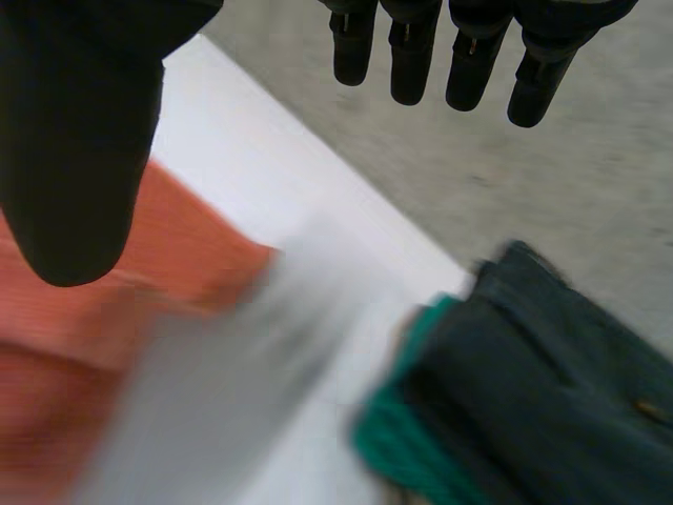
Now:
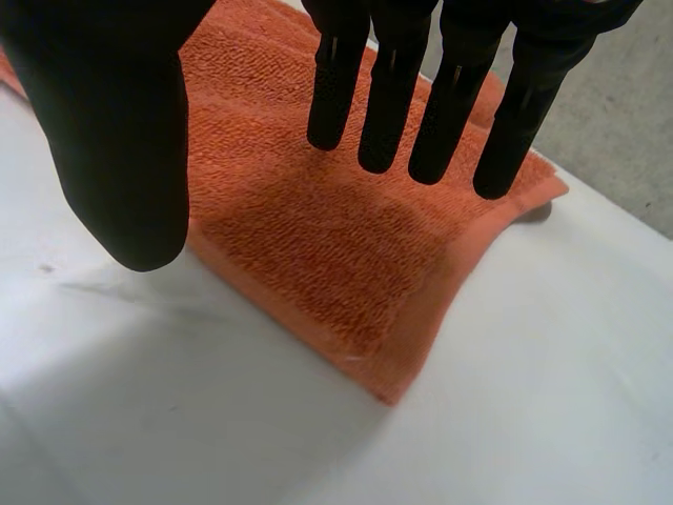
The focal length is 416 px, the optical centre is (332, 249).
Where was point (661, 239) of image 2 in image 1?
[426, 244]
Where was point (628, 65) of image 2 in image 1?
[411, 110]
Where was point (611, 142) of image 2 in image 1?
[401, 167]
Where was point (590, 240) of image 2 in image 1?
[351, 248]
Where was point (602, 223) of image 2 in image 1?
[372, 233]
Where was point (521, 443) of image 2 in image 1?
[230, 389]
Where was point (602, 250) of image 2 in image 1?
[357, 256]
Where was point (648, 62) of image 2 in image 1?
[423, 111]
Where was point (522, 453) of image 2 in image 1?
[229, 395]
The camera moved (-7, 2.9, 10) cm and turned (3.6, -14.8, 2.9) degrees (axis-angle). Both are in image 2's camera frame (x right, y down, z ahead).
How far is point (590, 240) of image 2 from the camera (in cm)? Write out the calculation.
In image 1: (351, 248)
Lens distortion: small
Corrected for the turn = (351, 248) rotated by (-3.6, 14.8, -2.9) degrees = (463, 271)
Disparity in x = 463 − 590 = -127 px
Pixels from centre = 463 − 332 = 131 px
Depth = (focal length × move right − pixels from centre × move ahead) / disparity = (416 × (-7) − 131 × 10) / (-127) = (-2912 − 1310) / (-127) = -4222 / (-127) = 33.2 cm
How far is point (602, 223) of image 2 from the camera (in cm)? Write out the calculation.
In image 1: (372, 233)
Lens distortion: small
Corrected for the turn = (372, 233) rotated by (-3.6, 14.8, -2.9) degrees = (485, 254)
Disparity in x = 485 − 602 = -117 px
Pixels from centre = 485 − 332 = 153 px
Depth = (focal length × move right − pixels from centre × move ahead) / disparity = (416 × (-7) − 153 × 10) / (-117) = (-2912 − 1530) / (-117) = -4442 / (-117) = 38.0 cm
